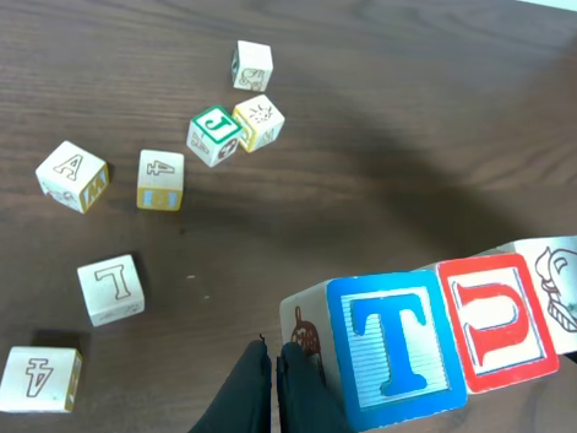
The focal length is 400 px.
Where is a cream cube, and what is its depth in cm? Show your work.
Location: (38, 384)
Opposite edges: (38, 347), (38, 411)
Size in pixels = 411 - 347 = 64 px
Real size ≈ 3.0 cm
Distance from the camera = focal length · real size / size in pixels = 400 · 3.0 / 64 = 18.8 cm
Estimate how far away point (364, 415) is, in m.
0.075
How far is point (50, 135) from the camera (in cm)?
28.5
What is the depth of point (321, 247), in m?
0.314
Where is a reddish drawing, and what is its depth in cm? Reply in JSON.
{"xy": [570, 274], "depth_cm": 10.7}
